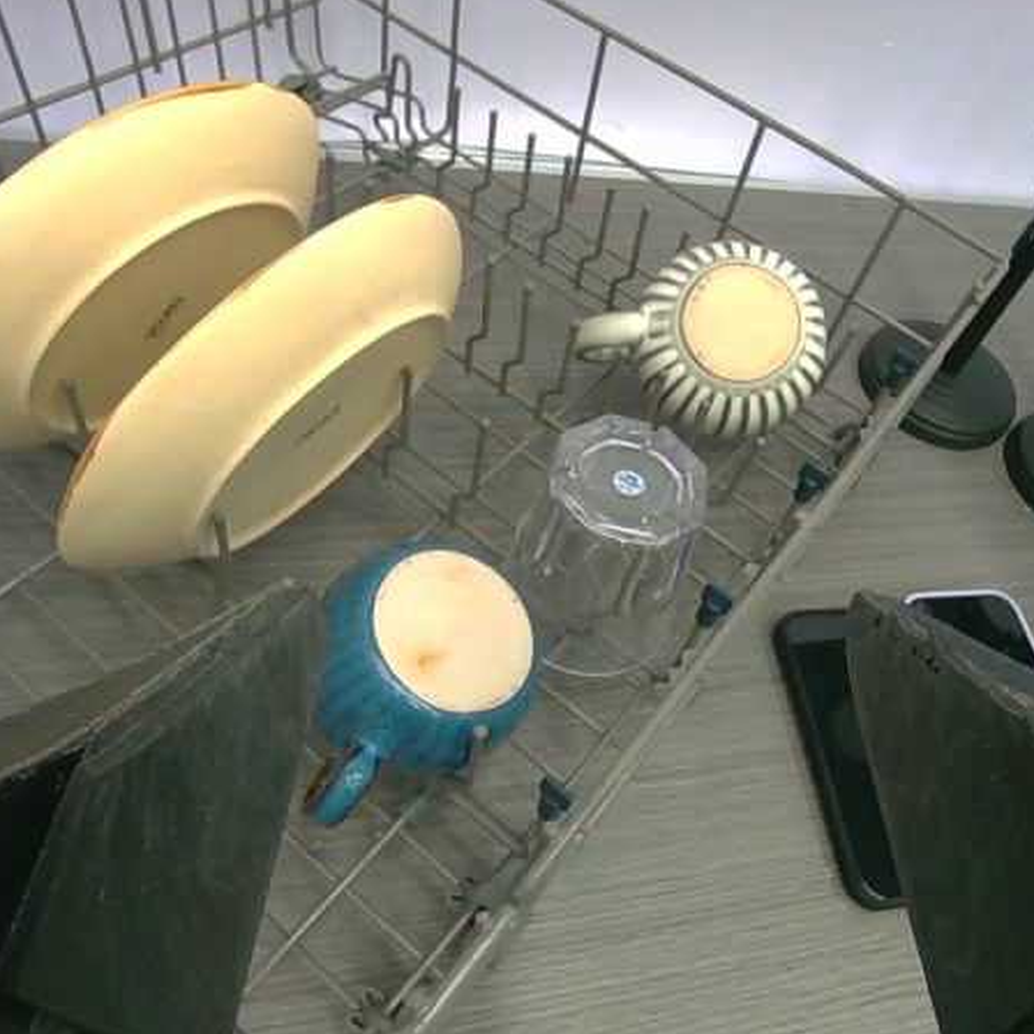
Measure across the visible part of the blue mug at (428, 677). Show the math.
True size ≈ 8.3 cm
Edge pixels: (418, 776), (442, 542)
Apparent size = √((442 − 418)² + (776 − 542)²) = 235 px
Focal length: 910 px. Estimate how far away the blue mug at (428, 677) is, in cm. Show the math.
Depth = focal length × true size ÷ apparent size = 910 × 8.3 ÷ 235 = 32.1 cm
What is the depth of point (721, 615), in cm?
35.4
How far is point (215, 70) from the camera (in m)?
0.597
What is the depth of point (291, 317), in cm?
28.0
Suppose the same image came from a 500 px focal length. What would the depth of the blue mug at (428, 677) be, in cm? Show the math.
Depth = focal length × true size ÷ apparent size = 500 × 8.3 ÷ 235 = 17.7 cm
